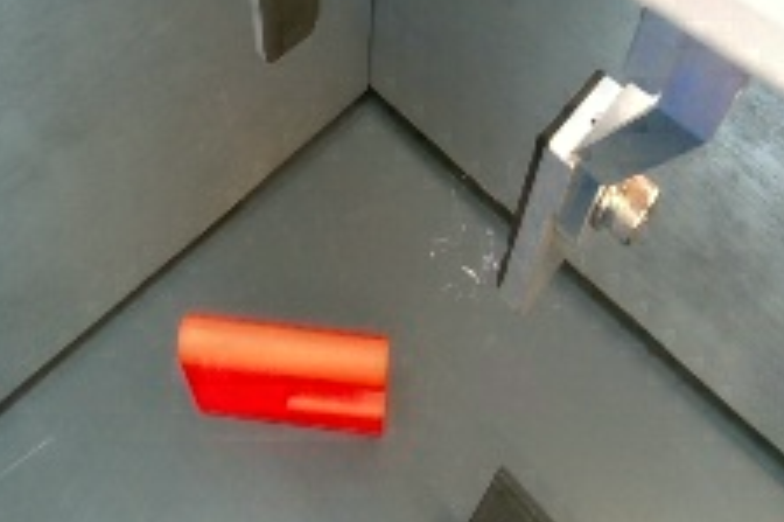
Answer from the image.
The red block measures 0.051 metres across.
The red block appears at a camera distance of 0.262 metres.
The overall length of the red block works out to 0.100 metres.
